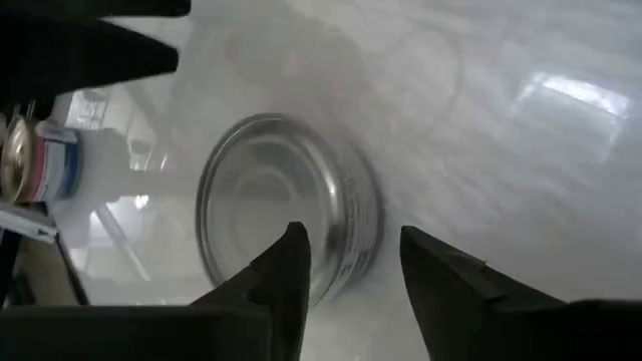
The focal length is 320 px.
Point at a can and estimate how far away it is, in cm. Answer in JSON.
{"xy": [41, 150], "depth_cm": 30.4}
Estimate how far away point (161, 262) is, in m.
0.241
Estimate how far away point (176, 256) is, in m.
0.230
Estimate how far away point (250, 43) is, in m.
0.195
